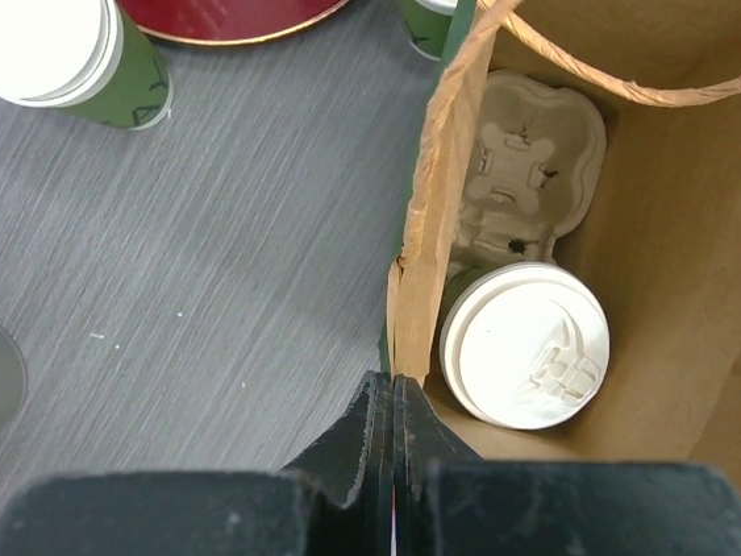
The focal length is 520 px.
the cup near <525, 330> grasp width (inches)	3.3
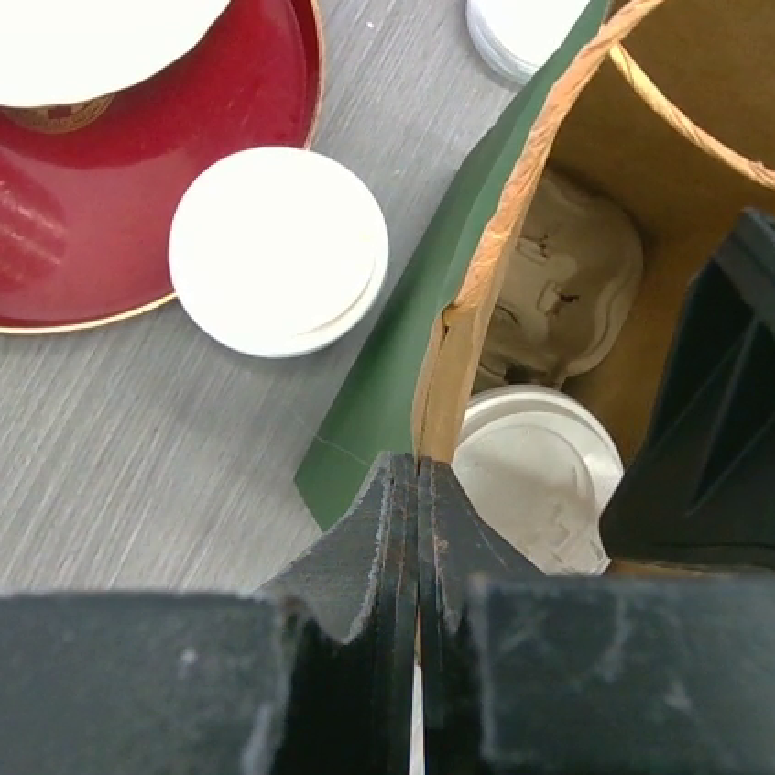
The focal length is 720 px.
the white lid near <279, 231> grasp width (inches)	3.5
